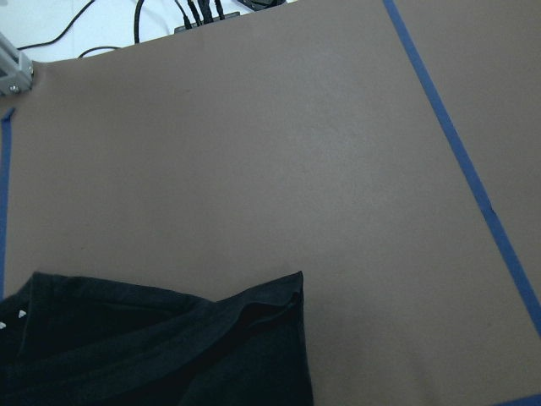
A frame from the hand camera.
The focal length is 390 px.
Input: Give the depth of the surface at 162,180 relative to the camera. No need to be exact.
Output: 34 cm
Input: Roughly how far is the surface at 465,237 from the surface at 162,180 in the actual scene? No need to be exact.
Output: 25 cm
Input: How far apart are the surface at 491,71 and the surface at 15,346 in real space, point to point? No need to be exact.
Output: 46 cm
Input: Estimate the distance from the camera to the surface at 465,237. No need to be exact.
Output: 30 cm
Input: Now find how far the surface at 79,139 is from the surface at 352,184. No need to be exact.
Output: 26 cm
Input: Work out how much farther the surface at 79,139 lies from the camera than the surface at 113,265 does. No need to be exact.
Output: 5 cm
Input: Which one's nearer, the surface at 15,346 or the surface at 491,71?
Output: the surface at 15,346
